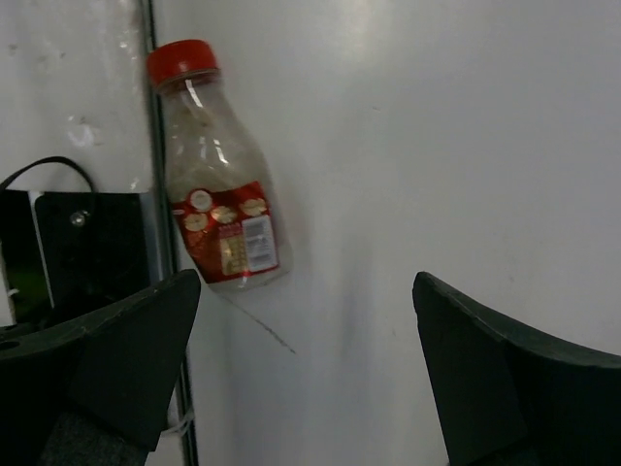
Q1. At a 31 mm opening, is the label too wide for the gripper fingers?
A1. yep

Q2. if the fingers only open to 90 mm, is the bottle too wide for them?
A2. nope

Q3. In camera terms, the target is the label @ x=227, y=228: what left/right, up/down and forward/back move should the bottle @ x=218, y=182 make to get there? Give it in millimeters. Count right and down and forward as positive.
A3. [4, 27, 6]

